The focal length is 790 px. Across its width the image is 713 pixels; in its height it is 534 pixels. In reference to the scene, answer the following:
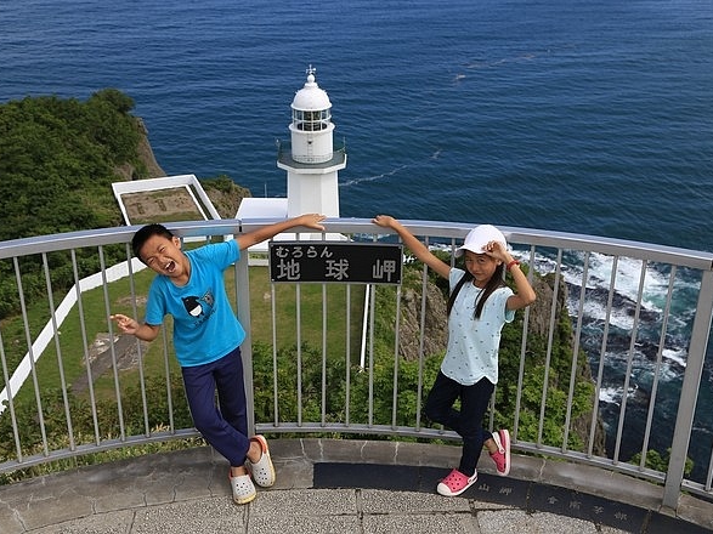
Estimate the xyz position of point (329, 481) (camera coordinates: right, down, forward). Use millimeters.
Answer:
(-162, 1296, 4783)

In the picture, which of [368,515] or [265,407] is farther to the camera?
[265,407]

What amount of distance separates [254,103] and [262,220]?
5614 centimetres

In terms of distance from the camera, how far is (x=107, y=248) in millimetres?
28763

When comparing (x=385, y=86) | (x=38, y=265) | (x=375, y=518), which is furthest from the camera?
(x=385, y=86)

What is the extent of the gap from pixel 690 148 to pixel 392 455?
4804 cm

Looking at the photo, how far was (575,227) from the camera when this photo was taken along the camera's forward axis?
39.7 metres

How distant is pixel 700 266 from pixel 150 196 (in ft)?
114

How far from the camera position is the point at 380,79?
65.0 meters

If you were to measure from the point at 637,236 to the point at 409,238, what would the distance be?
35.8 meters

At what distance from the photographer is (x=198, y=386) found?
14.1ft

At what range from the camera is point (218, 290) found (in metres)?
4.20

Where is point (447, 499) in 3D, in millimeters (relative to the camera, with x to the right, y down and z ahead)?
(530, 1353, 4615)

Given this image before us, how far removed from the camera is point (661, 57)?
69941 mm

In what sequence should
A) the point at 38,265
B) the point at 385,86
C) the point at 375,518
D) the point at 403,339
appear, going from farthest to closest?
the point at 385,86
the point at 38,265
the point at 403,339
the point at 375,518

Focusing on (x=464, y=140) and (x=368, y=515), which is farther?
(x=464, y=140)

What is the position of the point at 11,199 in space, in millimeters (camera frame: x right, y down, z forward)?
(-15792, -3086, 36000)

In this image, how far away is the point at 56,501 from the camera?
461cm

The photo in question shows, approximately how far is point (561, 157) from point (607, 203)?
290 inches

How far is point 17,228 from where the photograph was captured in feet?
107

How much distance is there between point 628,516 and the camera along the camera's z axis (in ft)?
14.8

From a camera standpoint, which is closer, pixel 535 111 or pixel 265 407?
pixel 265 407

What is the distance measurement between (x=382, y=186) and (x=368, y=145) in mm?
6533
